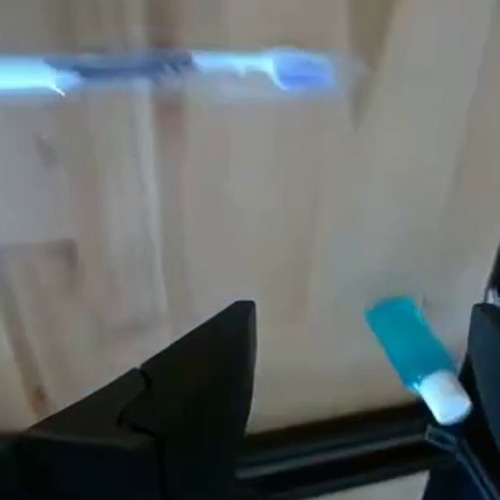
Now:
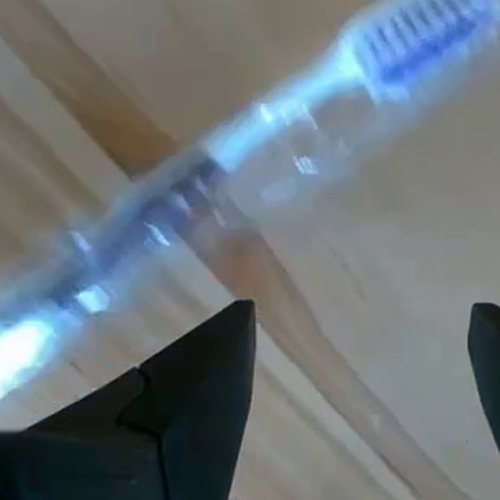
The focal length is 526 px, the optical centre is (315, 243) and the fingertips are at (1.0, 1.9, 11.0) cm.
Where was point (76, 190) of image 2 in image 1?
[120, 27]
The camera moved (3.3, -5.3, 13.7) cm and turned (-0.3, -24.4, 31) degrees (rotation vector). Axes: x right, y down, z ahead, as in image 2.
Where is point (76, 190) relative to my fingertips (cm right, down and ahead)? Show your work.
In image 1: (120, 27)
Lens distortion: small
With the camera's turn undone = (120, 27) rotated by (0.3, 24.4, -31) degrees = (267, 108)
Disparity in x = 267 - 76 = 191 px
Pixels from centre = 267 - 315 = -48 px
Depth = (focal length * move right - pixels from centre * move ahead) / disparity = (526 * 3.3 - (-48) * 13.7) / 191 = (1735.8 - (-657.6)) / 191 = 2393.4 / 191 = 12.5 cm
Right of the camera = (x - centre x) * depth / focal length = (76 - 315) * 12.5 / 526 = -5.7 cm
Down from the camera = (y - centre y) * depth / focal length = (190 - 243) * 12.5 / 526 = -1.3 cm
From the fingertips = (right, down, depth) - fingertips = (-5.7, -1.3, 12.5) - (1.0, 1.9, 11.0) = (-6.7, -3.2, 1.5) cm
Between the fingers? no
